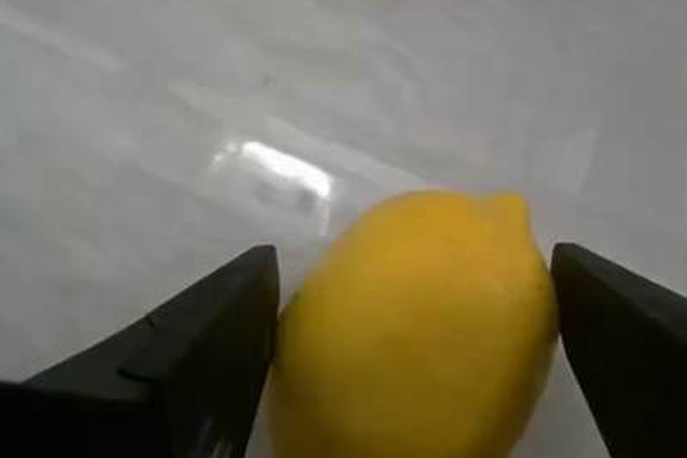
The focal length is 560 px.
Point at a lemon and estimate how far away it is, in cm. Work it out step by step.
Location: (419, 328)
Opposite edges: (279, 335), (557, 335)
Apparent span = 557 - 279 = 278 px
Physical span ≈ 5.0 cm
Depth = focal length · physical span / apparent span = 560 · 5.0 / 278 = 10.1 cm
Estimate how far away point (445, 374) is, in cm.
9.1
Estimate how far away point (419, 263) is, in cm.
9.6
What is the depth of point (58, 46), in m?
0.14
